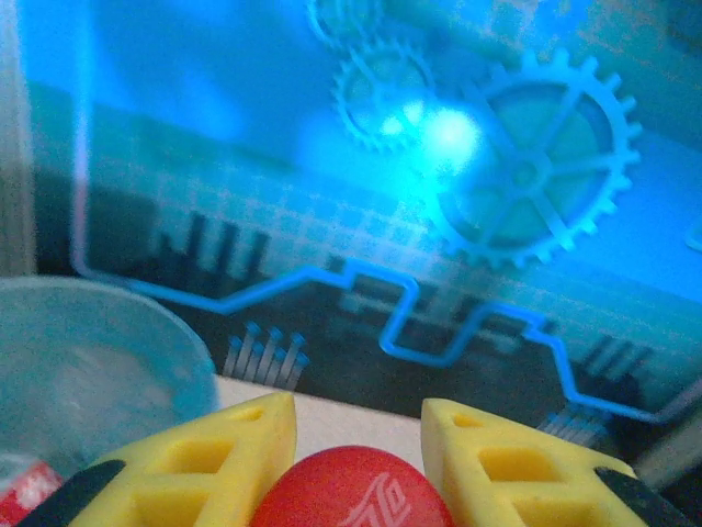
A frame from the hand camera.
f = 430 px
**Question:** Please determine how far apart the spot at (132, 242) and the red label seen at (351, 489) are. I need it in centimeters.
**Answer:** 60.0 cm

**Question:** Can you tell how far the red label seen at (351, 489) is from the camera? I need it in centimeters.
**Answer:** 6.9 cm

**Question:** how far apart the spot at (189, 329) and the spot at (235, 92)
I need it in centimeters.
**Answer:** 26.9 cm

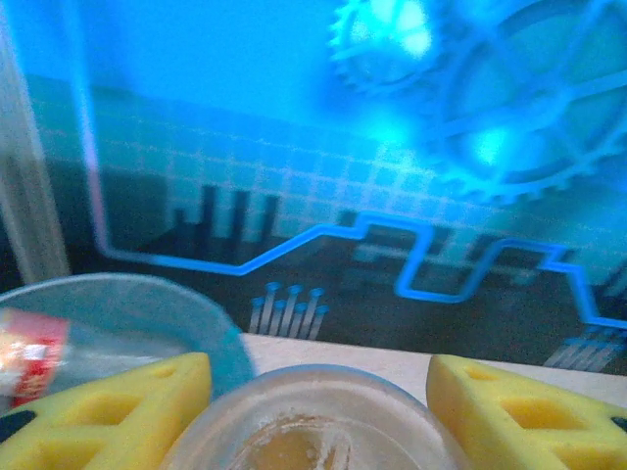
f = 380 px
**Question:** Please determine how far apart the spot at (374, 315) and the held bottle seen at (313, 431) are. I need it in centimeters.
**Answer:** 62.5 cm

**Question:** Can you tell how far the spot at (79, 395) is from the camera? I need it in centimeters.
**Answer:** 6.9 cm

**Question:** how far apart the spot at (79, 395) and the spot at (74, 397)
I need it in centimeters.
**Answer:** 0.1 cm

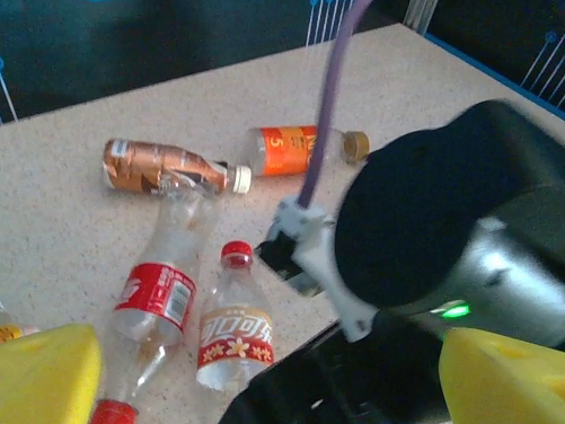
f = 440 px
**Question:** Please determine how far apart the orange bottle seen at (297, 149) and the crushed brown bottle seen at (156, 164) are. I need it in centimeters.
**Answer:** 16.2 cm

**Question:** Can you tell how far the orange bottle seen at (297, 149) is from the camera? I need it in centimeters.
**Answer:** 51.5 cm

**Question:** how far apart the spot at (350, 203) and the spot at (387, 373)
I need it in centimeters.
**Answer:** 9.3 cm

